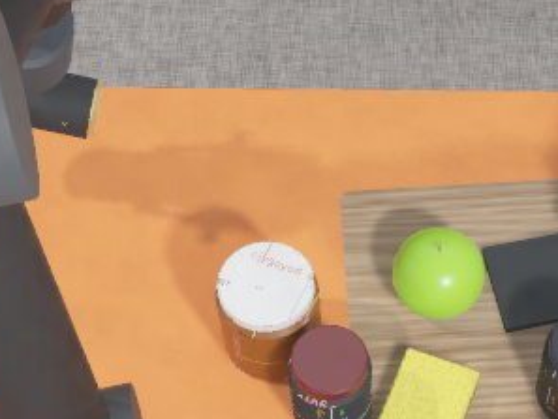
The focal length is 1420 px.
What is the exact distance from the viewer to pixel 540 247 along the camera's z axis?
130.3 cm

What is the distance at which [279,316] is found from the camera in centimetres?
117.2

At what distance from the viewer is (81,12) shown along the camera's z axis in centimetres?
235.6

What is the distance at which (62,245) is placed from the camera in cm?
134.6

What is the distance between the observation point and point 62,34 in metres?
1.140

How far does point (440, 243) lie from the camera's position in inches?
48.59

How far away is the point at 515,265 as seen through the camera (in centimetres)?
129.4

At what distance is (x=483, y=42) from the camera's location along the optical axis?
2279 millimetres

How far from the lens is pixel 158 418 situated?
1.245 meters
